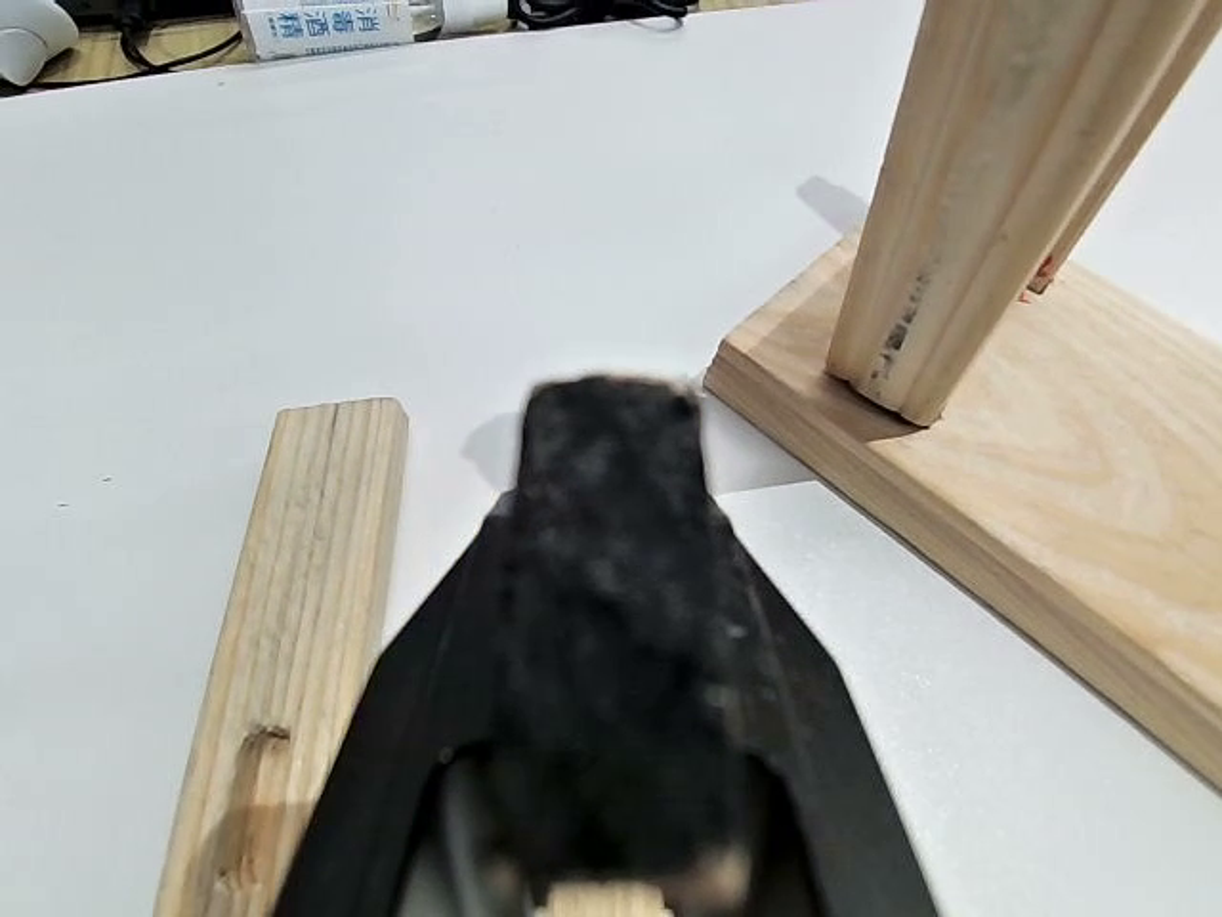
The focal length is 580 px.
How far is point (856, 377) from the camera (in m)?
0.177
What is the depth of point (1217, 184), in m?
0.311
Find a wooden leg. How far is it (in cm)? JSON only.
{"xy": [1024, 100], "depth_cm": 9.5}
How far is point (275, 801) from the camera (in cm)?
12.8
